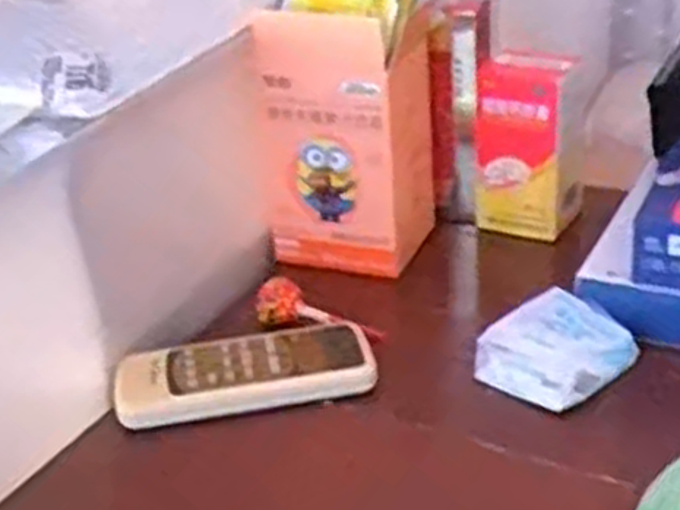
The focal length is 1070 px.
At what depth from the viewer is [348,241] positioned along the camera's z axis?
2.207 feet

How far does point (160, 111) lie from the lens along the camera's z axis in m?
0.572

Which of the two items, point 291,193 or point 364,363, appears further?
point 291,193

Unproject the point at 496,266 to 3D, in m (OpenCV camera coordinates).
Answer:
(0.109, 0.008, 0.739)

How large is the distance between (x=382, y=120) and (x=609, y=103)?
0.249 metres

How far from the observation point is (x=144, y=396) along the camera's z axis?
0.549 metres

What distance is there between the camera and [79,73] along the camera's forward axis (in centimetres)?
55.8

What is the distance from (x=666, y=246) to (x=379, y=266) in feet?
0.610

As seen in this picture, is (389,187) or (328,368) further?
(389,187)

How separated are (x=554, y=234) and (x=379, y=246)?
0.409ft

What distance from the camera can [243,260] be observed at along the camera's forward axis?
678mm

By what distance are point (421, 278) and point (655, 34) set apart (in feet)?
0.844

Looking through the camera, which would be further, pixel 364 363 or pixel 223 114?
pixel 223 114

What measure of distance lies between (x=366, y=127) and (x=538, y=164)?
0.426 feet

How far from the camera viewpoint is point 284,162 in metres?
0.684

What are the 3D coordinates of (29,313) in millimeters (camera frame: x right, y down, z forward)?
(-143, 27, 500)

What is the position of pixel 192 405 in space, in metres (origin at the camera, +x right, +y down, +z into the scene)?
(-0.074, 0.076, 0.544)

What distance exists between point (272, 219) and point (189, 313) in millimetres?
95

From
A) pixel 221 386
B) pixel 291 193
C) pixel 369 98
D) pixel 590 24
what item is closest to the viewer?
pixel 221 386

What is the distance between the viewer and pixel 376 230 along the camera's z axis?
0.661 meters

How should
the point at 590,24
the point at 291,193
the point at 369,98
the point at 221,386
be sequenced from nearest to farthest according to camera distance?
the point at 221,386 < the point at 369,98 < the point at 291,193 < the point at 590,24

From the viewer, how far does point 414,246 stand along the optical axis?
0.698 m

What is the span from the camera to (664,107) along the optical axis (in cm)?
65.0
